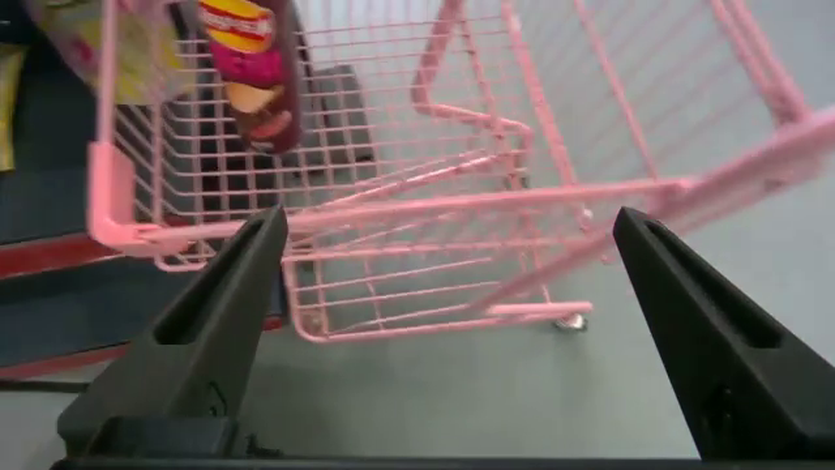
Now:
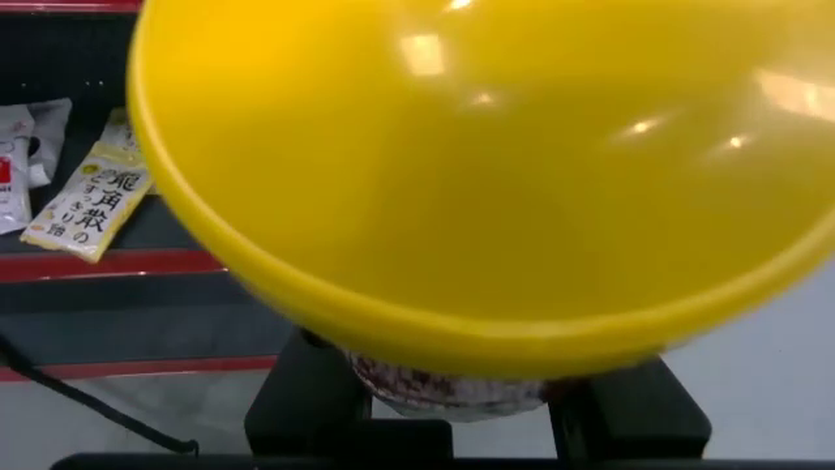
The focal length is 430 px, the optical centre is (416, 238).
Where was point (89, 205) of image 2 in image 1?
out of view
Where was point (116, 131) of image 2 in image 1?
out of view
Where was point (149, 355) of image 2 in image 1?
[82, 347]
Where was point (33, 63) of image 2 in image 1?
out of view
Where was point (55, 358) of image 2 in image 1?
out of view
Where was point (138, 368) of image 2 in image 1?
[75, 362]
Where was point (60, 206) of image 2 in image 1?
out of view
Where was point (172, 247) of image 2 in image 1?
[37, 239]
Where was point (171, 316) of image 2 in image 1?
[98, 300]
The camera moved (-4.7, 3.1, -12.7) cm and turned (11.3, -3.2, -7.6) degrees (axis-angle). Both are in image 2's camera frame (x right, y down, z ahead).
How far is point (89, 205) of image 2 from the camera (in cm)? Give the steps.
In image 1: out of view, so can't triangulate
Depth by eye ≈ 63.7 cm
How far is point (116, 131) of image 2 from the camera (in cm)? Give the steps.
In image 1: out of view, so can't triangulate
Depth by eye ≈ 71.6 cm
